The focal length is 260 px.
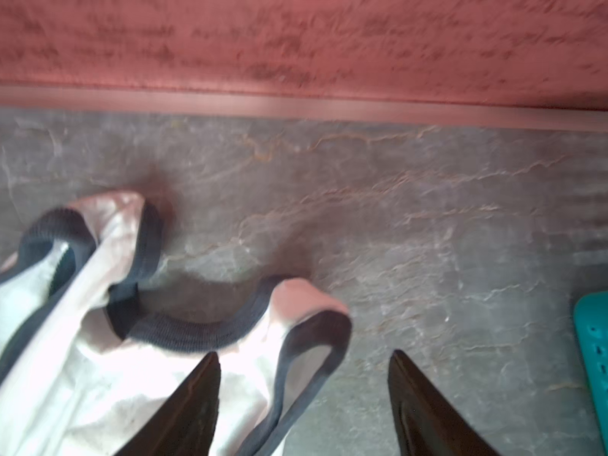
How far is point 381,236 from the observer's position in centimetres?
19.2

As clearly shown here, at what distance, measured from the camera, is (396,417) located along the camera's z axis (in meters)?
0.084

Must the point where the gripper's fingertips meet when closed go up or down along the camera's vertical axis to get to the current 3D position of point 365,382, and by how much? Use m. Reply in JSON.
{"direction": "down", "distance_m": 0.049}

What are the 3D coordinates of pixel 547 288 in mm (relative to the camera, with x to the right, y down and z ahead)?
(183, 42, 194)

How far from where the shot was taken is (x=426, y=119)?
0.210m

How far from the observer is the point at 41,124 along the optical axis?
186 millimetres

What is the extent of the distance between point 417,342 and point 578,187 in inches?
7.13

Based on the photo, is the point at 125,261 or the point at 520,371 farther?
the point at 520,371

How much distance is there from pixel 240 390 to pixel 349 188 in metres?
0.152

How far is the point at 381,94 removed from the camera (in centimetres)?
21.1

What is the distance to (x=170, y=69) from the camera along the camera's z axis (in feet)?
0.633

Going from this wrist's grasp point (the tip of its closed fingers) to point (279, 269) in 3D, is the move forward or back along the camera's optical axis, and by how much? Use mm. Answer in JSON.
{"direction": "forward", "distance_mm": 88}

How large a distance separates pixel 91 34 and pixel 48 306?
16.3cm

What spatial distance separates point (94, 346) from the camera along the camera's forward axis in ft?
0.531

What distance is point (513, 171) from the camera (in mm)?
208

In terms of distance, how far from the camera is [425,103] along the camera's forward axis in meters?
0.212

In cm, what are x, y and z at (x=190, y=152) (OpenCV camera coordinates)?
(-8.6, -5.3, 19.1)

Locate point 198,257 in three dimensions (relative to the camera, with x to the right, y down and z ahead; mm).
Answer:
(-74, 19, 180)

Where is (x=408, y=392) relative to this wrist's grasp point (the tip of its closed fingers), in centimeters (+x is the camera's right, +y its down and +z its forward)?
(3.2, -0.5, -2.2)

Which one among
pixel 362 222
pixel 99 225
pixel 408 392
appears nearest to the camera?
pixel 408 392

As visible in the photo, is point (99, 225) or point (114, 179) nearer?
point (99, 225)

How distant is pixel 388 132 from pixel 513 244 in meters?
0.126

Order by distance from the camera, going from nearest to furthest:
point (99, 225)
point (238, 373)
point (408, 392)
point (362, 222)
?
1. point (408, 392)
2. point (99, 225)
3. point (238, 373)
4. point (362, 222)

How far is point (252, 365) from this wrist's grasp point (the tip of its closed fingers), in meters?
0.087

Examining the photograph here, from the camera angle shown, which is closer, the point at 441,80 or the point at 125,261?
the point at 125,261

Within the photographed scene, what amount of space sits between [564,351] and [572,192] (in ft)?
0.381

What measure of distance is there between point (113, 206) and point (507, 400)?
11.26 inches
